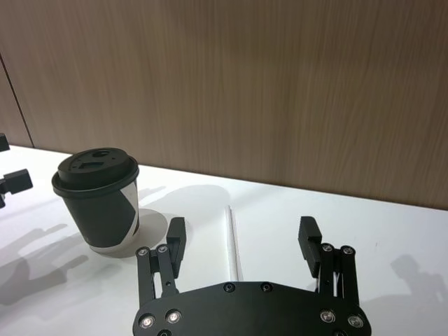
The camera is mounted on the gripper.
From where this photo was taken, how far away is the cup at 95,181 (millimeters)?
271 mm

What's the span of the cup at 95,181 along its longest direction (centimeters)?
11.7 cm

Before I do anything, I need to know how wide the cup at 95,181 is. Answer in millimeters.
77 mm

